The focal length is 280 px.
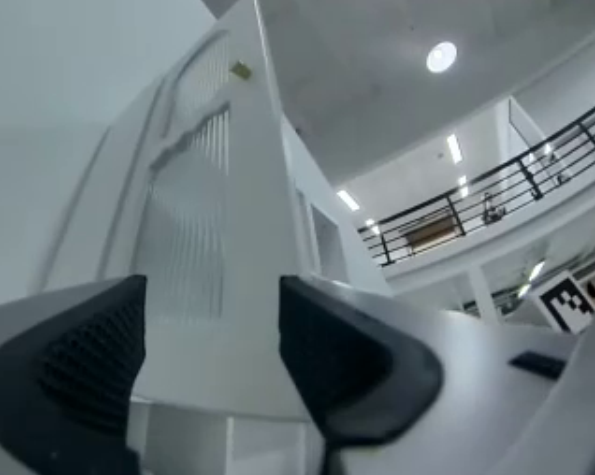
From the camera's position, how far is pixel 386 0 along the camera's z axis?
364.5cm

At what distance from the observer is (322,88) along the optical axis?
16.836 ft

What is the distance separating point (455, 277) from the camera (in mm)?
4675

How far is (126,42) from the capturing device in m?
0.74

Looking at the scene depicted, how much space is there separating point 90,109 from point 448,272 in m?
5.01

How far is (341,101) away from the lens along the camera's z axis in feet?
17.89

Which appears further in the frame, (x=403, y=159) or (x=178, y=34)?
(x=403, y=159)

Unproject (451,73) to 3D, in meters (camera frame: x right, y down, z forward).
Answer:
(3.183, -2.854, 4.866)

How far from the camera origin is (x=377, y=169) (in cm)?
647.2

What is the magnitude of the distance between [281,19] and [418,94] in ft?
10.39

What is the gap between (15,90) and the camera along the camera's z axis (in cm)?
38.0

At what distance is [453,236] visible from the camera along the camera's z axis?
5139mm

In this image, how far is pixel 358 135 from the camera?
617.2cm

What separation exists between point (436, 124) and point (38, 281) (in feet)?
22.78

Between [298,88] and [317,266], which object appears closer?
[317,266]

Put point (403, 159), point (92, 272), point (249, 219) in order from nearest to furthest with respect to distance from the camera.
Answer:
point (249, 219)
point (92, 272)
point (403, 159)

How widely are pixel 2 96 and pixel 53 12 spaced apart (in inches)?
16.37

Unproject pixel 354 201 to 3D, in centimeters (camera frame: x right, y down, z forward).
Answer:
(145.2, -88.1, 743.4)

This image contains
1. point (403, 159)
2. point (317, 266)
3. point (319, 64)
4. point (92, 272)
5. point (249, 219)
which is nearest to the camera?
point (249, 219)

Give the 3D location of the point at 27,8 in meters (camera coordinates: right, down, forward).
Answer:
(-0.759, -0.624, 0.379)

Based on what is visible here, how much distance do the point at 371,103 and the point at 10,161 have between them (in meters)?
6.15

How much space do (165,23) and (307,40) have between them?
4.04 metres

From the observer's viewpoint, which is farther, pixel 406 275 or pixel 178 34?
pixel 406 275
